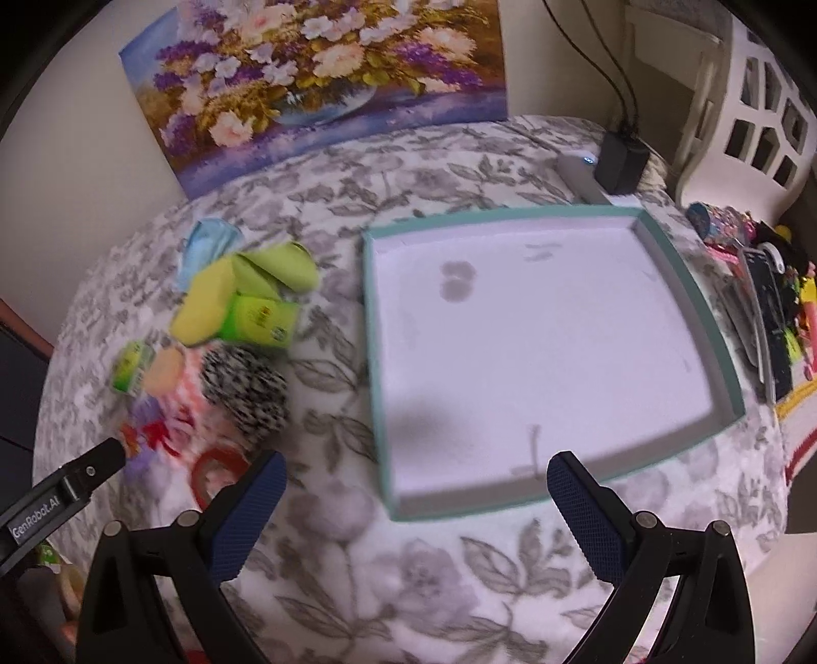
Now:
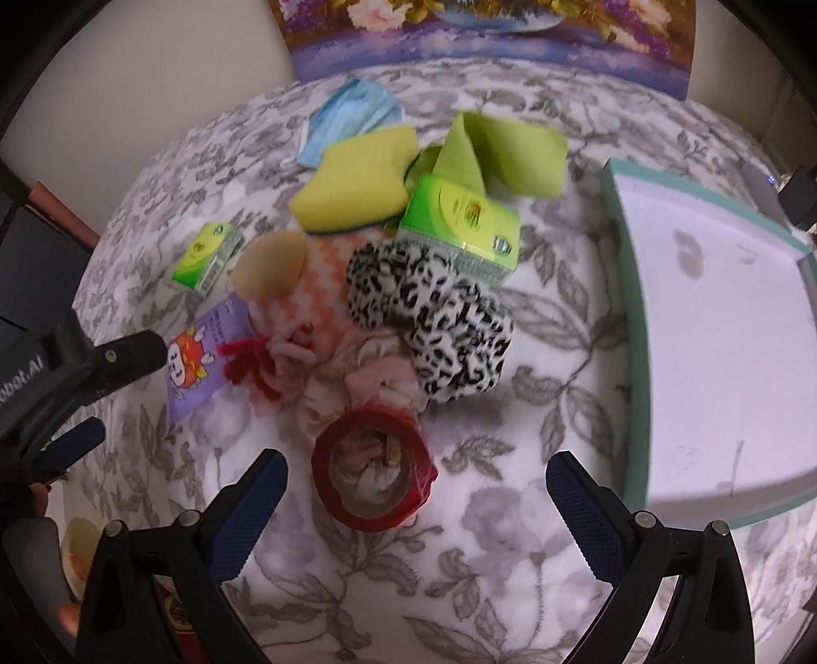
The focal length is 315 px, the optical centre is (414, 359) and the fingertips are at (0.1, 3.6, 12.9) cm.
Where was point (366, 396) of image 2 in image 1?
[213, 445]
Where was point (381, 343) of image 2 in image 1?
[219, 412]
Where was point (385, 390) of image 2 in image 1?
[223, 440]
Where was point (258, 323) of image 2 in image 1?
[164, 411]
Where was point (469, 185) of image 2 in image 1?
[263, 295]
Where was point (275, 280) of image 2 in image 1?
[165, 382]
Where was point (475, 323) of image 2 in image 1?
[259, 389]
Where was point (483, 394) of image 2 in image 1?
[280, 433]
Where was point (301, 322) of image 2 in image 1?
[181, 406]
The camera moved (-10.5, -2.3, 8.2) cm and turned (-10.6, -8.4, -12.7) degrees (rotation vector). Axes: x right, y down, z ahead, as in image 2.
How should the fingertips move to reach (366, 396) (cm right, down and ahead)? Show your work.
Match in image 1: (213, 445)
Lens distortion: too large to triangulate
Depth ~ 14.0 cm
Right of the camera = (x - centre x) * depth / focal length = (366 - 414) * 14.0 / 315 = -2.1 cm
Down from the camera = (y - centre y) * depth / focal length = (396 - 359) * 14.0 / 315 = 1.6 cm
From the fingertips = (right, down, depth) - fingertips = (-2.1, 1.6, 14.0) - (0.1, 3.6, 12.9) = (-2.2, -2.0, 1.1) cm
Would the fingertips close on that exact spot? no
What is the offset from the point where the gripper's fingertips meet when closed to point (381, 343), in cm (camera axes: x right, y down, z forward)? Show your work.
Match in image 1: (219, 412)
Lens distortion: too large to triangulate
Depth ~ 15.3 cm
Right of the camera = (x - centre x) * depth / focal length = (381 - 414) * 15.3 / 315 = -1.6 cm
Down from the camera = (y - centre y) * depth / focal length = (343 - 359) * 15.3 / 315 = -0.8 cm
From the fingertips = (right, down, depth) - fingertips = (-1.6, -0.8, 15.3) - (0.1, 3.6, 12.9) = (-1.7, -4.4, 2.4) cm
Would the fingertips close on that exact spot? no
